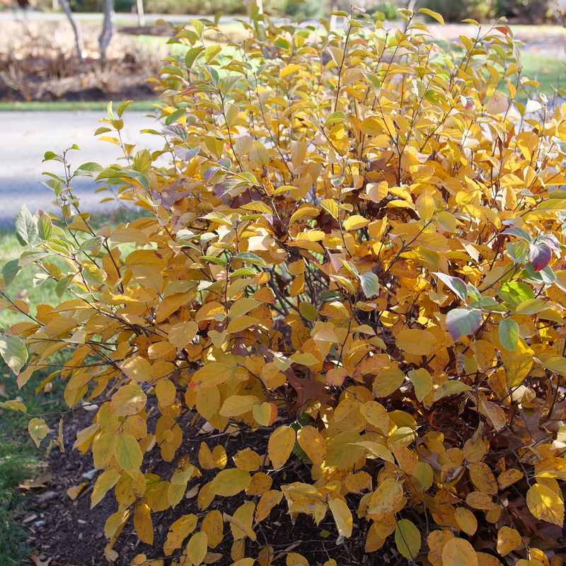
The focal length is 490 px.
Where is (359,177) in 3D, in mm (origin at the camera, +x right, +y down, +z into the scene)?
(226, -314, 1446)

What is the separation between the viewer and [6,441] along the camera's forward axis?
2322 mm

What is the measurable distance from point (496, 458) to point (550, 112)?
64.6 inches

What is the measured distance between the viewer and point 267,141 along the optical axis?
1.96m

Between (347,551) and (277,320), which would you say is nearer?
(347,551)

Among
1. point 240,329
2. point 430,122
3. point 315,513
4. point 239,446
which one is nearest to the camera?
point 315,513

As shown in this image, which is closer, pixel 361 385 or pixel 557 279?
pixel 557 279

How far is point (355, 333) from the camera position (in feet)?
4.66

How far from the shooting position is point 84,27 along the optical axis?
16.2 m

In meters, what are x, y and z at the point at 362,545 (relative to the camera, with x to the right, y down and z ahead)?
(0.27, 0.88, 1.63)

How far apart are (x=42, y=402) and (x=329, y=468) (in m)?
1.94

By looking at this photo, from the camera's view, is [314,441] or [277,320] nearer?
[314,441]

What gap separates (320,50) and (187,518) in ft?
6.48

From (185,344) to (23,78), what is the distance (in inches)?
489

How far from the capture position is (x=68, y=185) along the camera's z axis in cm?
152

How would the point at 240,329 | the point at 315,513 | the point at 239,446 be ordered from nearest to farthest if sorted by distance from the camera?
1. the point at 315,513
2. the point at 240,329
3. the point at 239,446

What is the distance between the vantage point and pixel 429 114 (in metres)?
1.78

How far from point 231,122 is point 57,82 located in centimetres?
1109

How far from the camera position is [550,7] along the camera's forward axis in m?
18.6

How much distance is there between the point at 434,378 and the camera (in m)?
1.37

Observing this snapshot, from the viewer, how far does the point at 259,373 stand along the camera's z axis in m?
1.23

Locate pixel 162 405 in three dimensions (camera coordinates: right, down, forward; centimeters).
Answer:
(-31, 31, 125)

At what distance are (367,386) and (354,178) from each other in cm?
62
